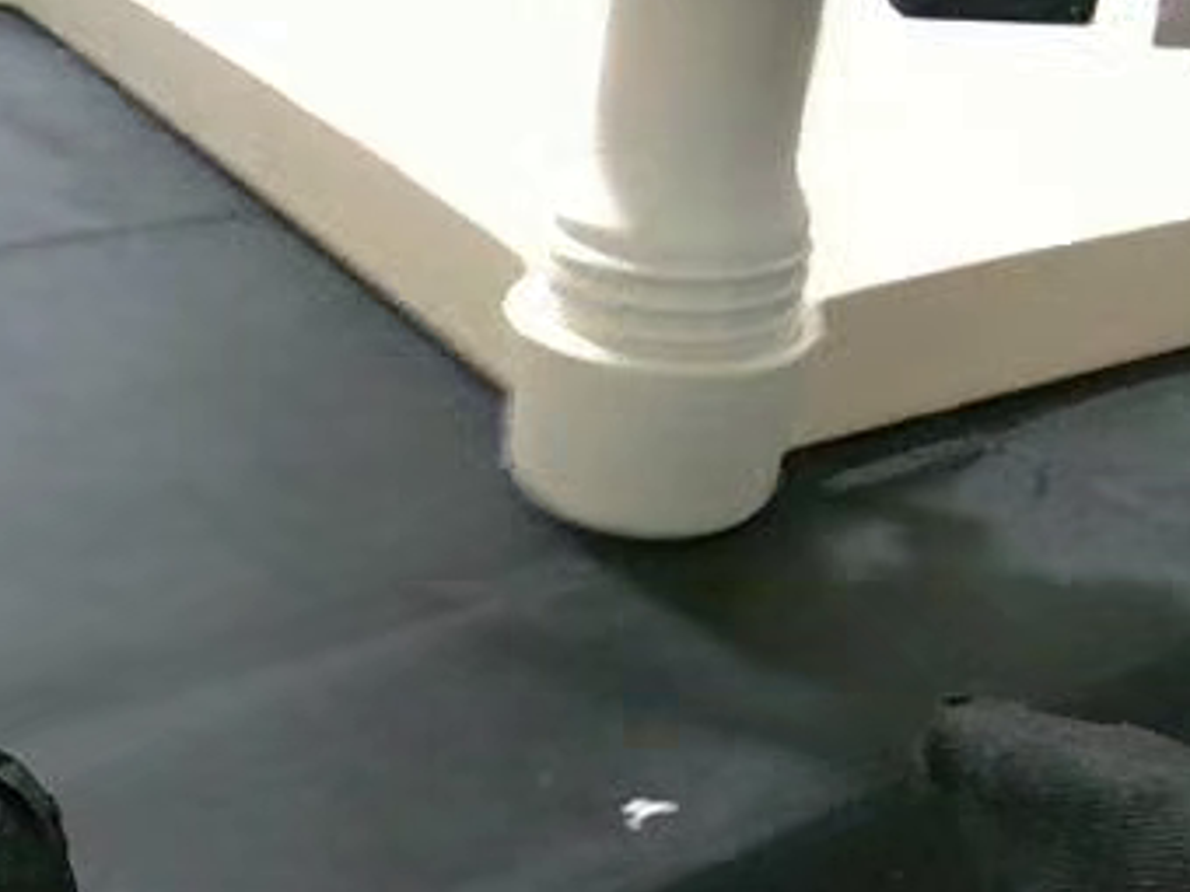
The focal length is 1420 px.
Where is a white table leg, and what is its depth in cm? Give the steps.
Position in the image: (659, 320)
Edge pixels: (557, 201), (805, 217)
Apparent span = √((805 - 557)² + (217 - 201)²) = 249 px
Actual span ≈ 4.3 cm
Depth = focal length × actual span / apparent span = 1420 × 4.3 / 249 = 24.5 cm
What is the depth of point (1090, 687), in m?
0.236
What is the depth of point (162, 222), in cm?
40.5
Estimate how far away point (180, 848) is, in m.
0.202
